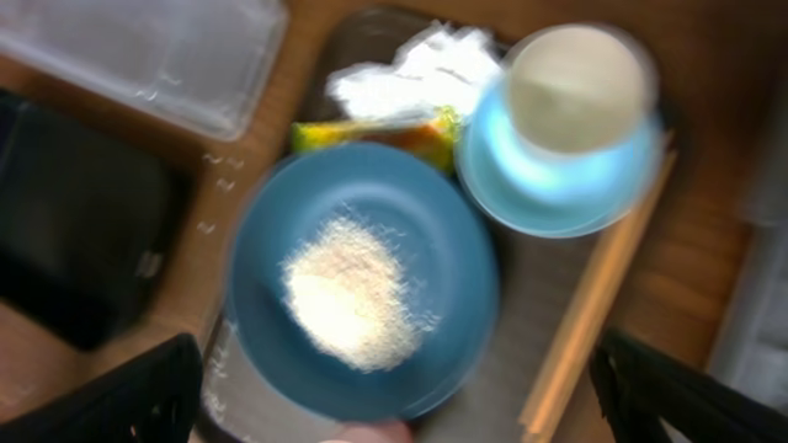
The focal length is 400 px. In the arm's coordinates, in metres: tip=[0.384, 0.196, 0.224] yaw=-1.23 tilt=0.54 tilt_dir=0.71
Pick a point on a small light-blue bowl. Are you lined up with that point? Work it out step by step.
Small light-blue bowl: at (557, 196)
Where the gripper would land: (451, 285)
Error right in the image ≈ 0.078 m
Error up in the image ≈ 0.069 m
Image right, in the arm's axes = (cos(yaw), sin(yaw)) = (cos(-1.23), sin(-1.23)) = (0.334, -0.942)
Image up, in the arm's axes = (-sin(yaw), cos(yaw)) = (0.942, 0.334)
Move = error right · image right + error up · image up = 0.078 · (0.334, -0.942) + 0.069 · (0.942, 0.334) = (0.091, -0.050) m
New position = tip + move = (0.384, 0.196) + (0.091, -0.050) = (0.475, 0.146) m
Length of the move = √(0.091² + (-0.050)²) = 0.104 m
Lined up (within 0.02 m)? 0.104 ≥ 0.02, so no
